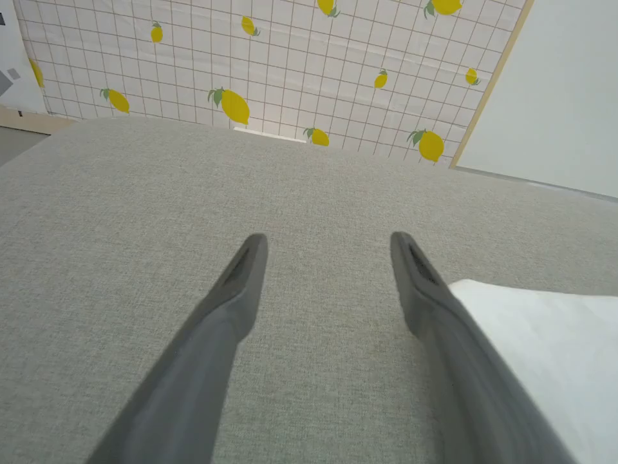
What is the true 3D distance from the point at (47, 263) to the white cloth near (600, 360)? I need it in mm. 413mm
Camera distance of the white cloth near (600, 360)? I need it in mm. 227mm
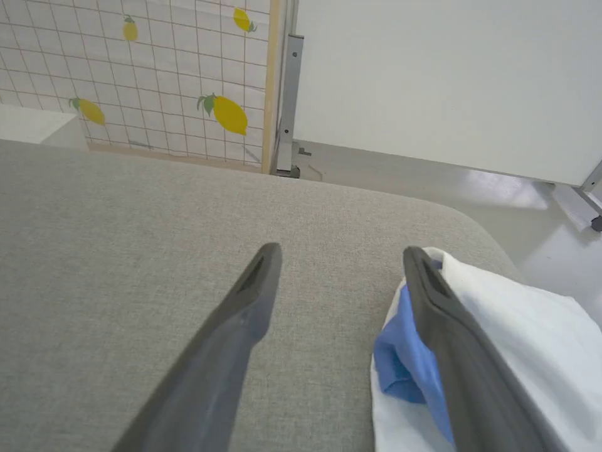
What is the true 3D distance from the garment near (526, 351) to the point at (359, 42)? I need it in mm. 848mm
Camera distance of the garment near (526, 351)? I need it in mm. 157mm
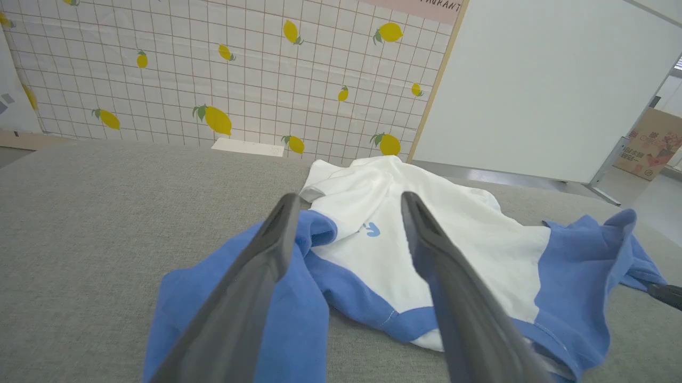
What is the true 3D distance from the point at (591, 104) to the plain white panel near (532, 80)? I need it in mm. 364mm
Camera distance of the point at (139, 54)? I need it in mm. 732mm
